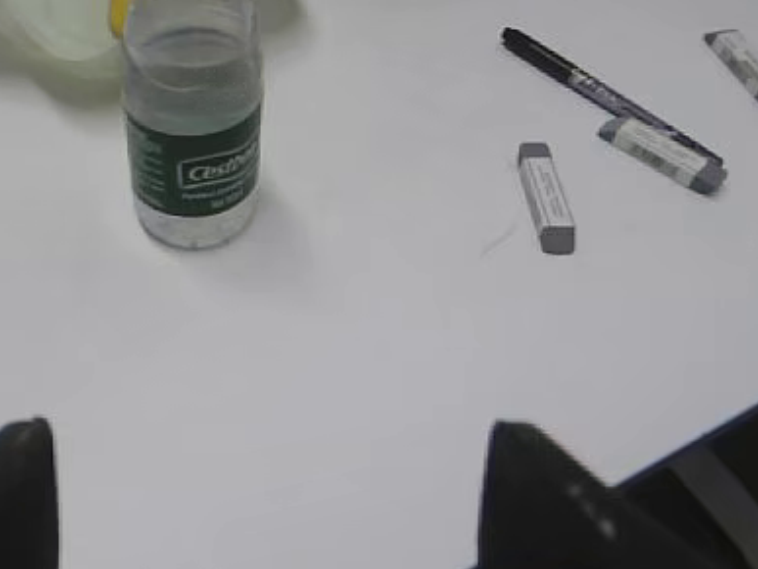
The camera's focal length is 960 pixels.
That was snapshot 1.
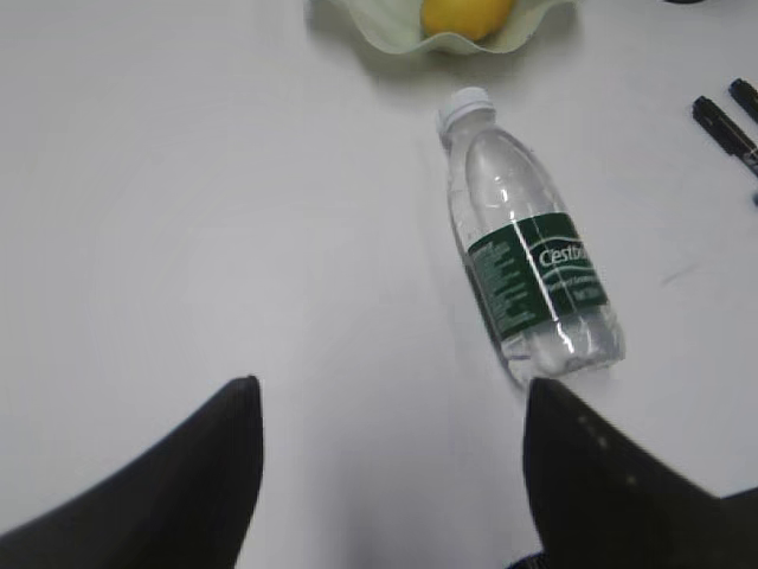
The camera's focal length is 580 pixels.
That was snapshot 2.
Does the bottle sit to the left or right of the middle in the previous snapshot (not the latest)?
left
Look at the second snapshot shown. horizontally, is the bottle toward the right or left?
right
